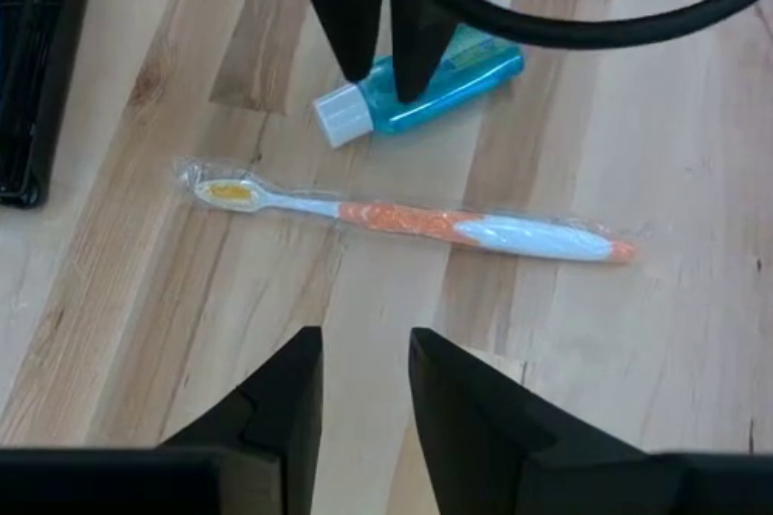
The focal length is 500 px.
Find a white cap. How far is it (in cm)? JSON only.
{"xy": [340, 107], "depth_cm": 21.8}
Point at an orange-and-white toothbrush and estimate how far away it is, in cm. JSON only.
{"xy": [506, 234], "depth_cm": 20.1}
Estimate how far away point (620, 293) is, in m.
0.197
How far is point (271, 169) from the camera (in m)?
0.235
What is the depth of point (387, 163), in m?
0.226
